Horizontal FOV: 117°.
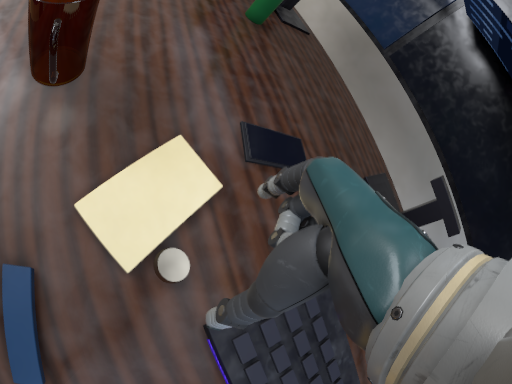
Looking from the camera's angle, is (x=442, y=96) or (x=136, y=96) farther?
(x=442, y=96)

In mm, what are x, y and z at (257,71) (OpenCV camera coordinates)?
(4, -311, 596)

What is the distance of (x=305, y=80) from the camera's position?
0.737m

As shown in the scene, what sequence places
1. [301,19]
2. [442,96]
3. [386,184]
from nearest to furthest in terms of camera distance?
1. [442,96]
2. [386,184]
3. [301,19]

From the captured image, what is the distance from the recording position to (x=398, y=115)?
1373 mm

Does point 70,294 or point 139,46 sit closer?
point 70,294

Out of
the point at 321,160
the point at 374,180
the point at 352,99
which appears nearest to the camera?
the point at 321,160

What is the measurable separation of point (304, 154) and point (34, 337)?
58.6 cm

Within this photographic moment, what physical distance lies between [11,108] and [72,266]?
25.3cm

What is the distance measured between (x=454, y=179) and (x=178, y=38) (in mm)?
812

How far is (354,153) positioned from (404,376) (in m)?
0.773

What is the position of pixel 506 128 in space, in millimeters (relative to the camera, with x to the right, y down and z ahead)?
(671, -170, 415)

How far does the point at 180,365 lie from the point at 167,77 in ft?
1.558

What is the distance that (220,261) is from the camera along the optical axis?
358 mm

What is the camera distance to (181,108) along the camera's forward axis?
1.359 ft

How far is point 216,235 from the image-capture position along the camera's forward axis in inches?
14.57

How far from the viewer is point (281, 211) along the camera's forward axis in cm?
18.6

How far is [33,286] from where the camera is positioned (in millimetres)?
191

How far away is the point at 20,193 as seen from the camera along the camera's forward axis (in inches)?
8.53

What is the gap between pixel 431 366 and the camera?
0.125 feet

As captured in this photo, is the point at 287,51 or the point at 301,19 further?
the point at 301,19

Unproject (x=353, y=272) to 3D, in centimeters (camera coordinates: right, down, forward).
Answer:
(3.2, 2.6, 7.4)
